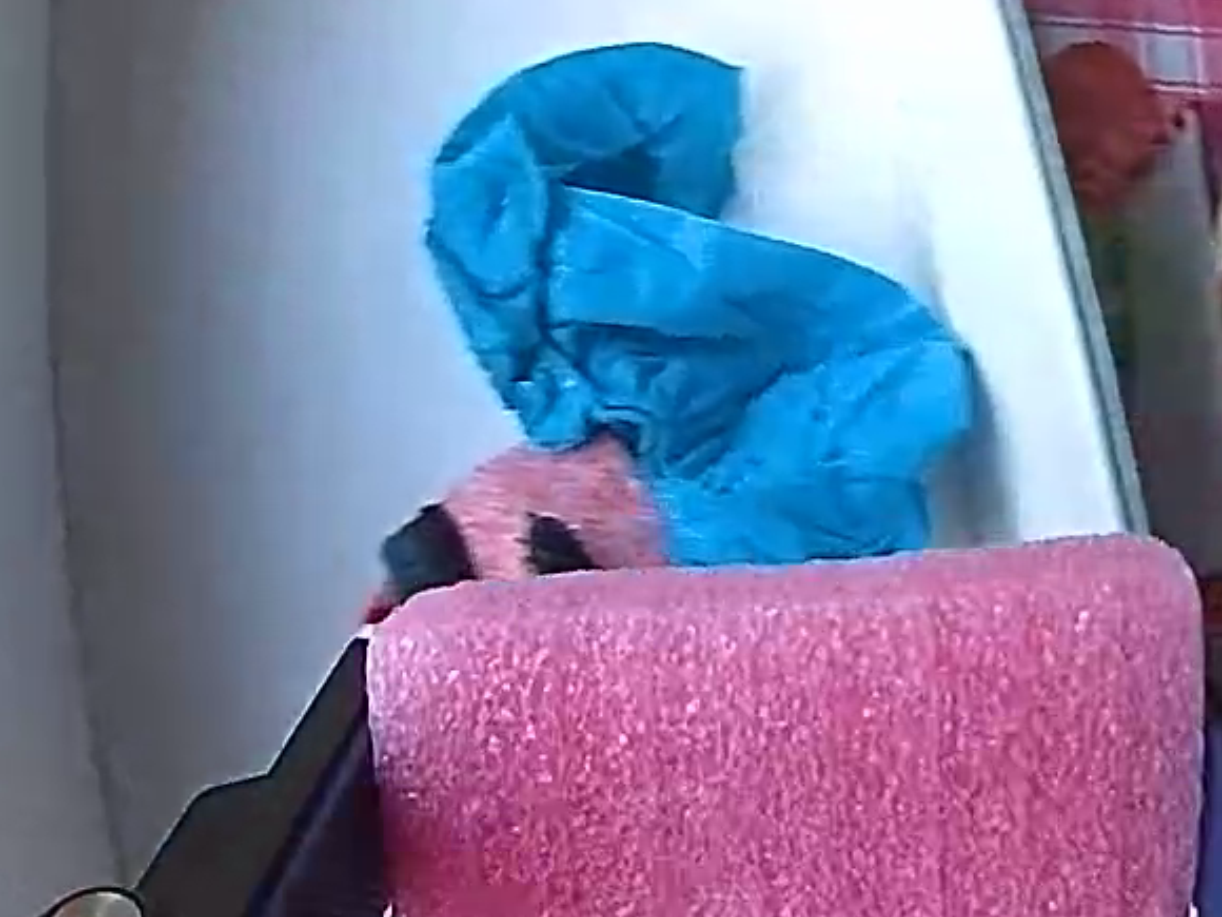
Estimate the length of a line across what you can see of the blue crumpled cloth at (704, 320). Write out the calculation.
Actual span ~ 6.2 cm
Edge pixels: (550, 449), (799, 242)
Span in the image = sqrt((799 - 550)**2 + (449 - 242)**2) = 324 px
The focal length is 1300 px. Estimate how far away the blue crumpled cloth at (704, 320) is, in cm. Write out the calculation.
Distance = focal length * actual span / span in the image = 1300 * 6.2 / 324 = 24.9 cm
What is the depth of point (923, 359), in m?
0.250
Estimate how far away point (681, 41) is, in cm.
29.1
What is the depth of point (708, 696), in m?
0.099
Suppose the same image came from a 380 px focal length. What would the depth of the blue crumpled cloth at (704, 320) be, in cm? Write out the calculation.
Distance = focal length * actual span / span in the image = 380 * 6.2 / 324 = 7.3 cm
